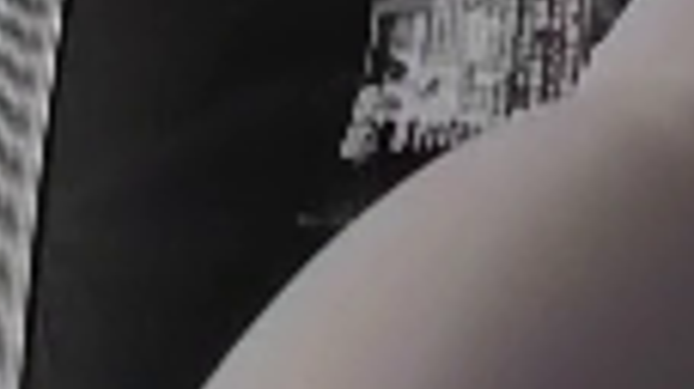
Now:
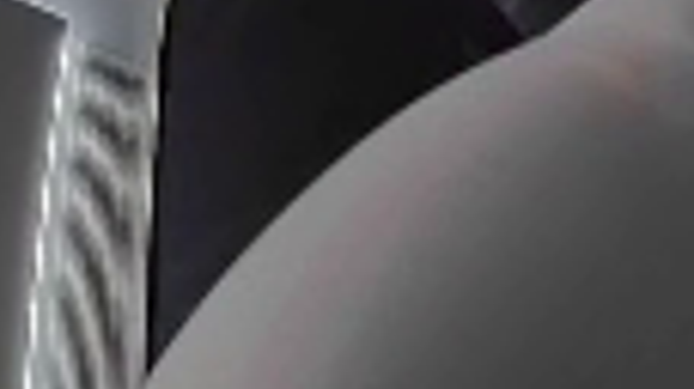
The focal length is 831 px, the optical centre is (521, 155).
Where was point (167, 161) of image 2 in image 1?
[65, 85]
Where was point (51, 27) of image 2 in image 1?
out of view
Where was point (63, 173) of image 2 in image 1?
out of view
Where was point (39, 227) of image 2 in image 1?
out of view
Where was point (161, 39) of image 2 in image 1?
out of view
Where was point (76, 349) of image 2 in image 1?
out of view
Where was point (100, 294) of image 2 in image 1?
out of view
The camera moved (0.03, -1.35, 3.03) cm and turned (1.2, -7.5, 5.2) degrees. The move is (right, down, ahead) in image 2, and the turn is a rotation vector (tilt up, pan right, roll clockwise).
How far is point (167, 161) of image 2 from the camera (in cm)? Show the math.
Match in image 1: (65, 85)
Lens distortion: too large to triangulate
Depth by eye ≈ 140.9 cm
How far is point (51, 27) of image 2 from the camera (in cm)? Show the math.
Match in image 1: out of view, so can't triangulate
Depth by eye ≈ 139.1 cm
